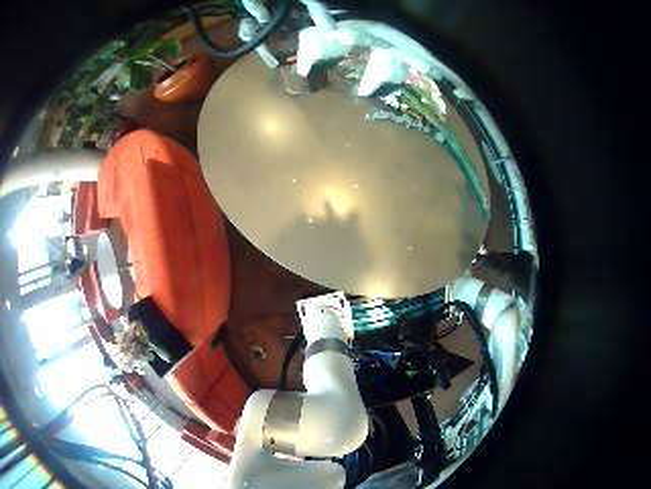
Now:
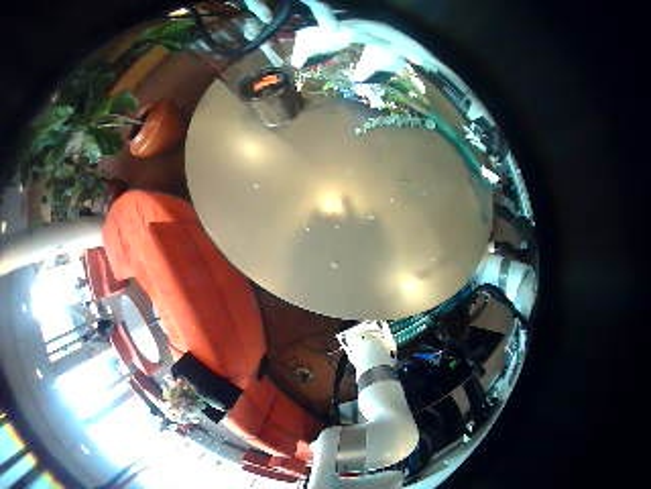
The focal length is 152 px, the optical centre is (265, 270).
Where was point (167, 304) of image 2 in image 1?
[142, 246]
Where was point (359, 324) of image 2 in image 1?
[322, 296]
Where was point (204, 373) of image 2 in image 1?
[160, 322]
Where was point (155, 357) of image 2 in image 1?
[118, 303]
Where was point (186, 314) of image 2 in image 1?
[157, 256]
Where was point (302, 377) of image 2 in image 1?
[255, 355]
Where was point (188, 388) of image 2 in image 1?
[140, 334]
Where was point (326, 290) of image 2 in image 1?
[298, 247]
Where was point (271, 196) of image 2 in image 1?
[273, 150]
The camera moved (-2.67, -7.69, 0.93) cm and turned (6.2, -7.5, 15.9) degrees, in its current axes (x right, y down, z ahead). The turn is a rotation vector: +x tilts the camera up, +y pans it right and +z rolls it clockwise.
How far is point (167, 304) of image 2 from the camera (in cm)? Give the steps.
In image 1: (142, 246)
Lens distortion: too large to triangulate
Depth by eye ≈ 68.9 cm
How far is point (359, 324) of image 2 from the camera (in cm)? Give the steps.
In image 1: (322, 296)
Lens distortion: too large to triangulate
Depth by eye ≈ 33.9 cm
